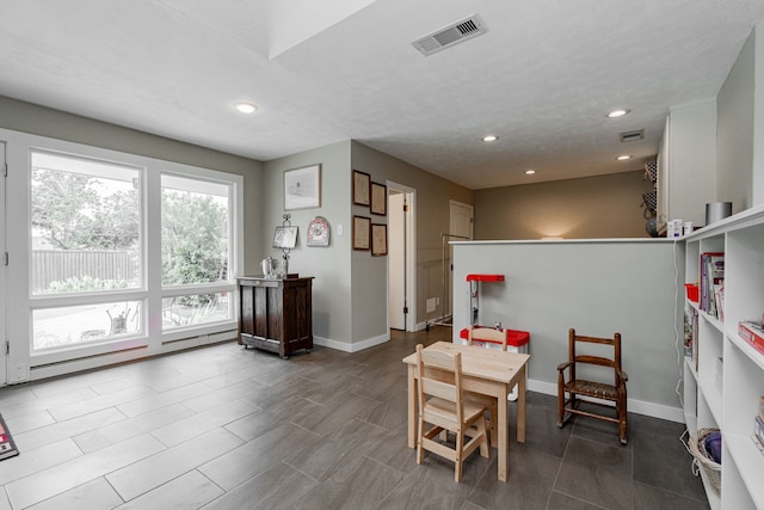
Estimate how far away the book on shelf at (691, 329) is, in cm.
236.0
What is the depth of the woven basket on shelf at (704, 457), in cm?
166.7
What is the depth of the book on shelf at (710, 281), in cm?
175.2
